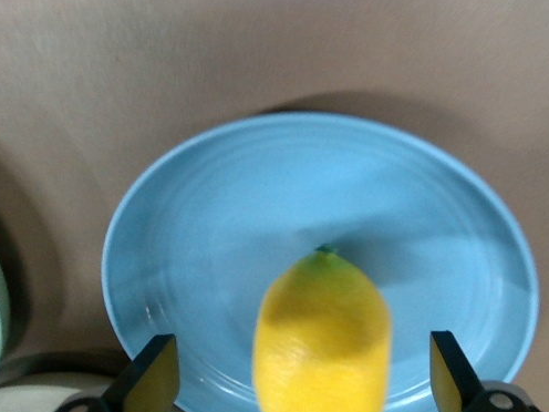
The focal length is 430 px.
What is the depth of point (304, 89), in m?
0.184
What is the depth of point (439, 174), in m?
0.176
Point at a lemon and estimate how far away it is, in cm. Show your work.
Position in the image: (324, 327)
Endpoints: (255, 342), (389, 351)
Size in pixels = sqrt((389 - 255)**2 + (351 - 342)**2) = 134 px
Physical size ~ 5.6 cm
Distance from the camera = focal length * physical size / size in pixels = 430 * 5.6 / 134 = 18.0 cm
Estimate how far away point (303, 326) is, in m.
0.167
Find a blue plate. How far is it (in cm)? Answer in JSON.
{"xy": [258, 191], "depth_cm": 19.5}
